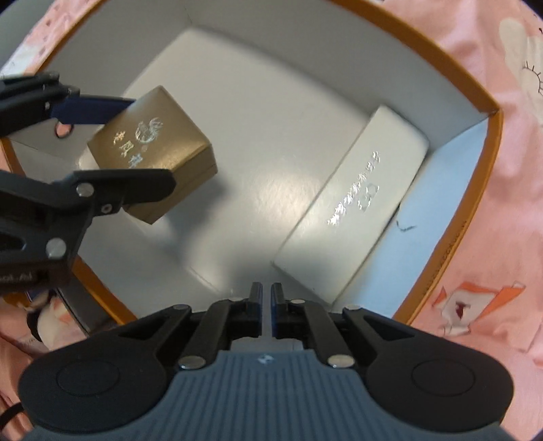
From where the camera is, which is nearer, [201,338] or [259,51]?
[201,338]

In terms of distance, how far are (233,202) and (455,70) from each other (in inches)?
7.60

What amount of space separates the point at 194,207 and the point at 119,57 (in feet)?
0.572

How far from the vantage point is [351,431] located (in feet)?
0.105

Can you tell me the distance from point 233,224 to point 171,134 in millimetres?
104

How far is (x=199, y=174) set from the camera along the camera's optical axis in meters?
0.133

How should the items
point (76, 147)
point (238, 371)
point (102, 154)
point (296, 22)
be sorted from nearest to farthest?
1. point (238, 371)
2. point (102, 154)
3. point (296, 22)
4. point (76, 147)

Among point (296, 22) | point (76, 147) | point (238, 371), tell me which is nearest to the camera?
point (238, 371)

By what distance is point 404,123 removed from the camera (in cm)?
17.3

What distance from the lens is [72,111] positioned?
9.5 cm

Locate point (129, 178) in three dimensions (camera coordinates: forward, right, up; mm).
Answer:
(88, -55, 20)

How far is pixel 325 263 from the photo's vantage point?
0.176 metres

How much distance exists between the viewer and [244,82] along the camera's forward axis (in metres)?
0.208

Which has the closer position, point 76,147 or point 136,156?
point 136,156

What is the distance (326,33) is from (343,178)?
11.3 centimetres

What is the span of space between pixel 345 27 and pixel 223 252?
19.8cm

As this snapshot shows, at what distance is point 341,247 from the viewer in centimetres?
17.5

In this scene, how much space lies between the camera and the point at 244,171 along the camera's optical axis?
8.19 inches

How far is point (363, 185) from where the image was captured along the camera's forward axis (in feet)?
0.574

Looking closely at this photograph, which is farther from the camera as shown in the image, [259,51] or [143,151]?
[259,51]

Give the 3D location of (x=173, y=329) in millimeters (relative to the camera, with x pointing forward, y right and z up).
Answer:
(70, -30, -31)

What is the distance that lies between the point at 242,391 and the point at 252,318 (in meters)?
0.050

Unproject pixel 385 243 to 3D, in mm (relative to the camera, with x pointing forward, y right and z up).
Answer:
(176, 87, -11)
